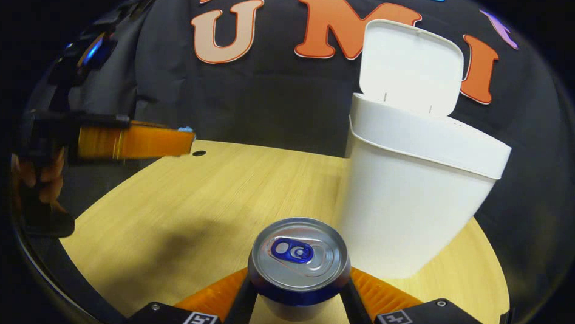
Query: Locate the table and estimate the distance from the camera (mm). Format: JSON
Result: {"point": [159, 218], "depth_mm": 379}
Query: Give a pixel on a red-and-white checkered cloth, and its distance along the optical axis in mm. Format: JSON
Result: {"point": null, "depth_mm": null}
Query: The spot at pixel (x=193, y=251) closer than 600 mm to the lens? Format: JSON
Result: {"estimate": true}
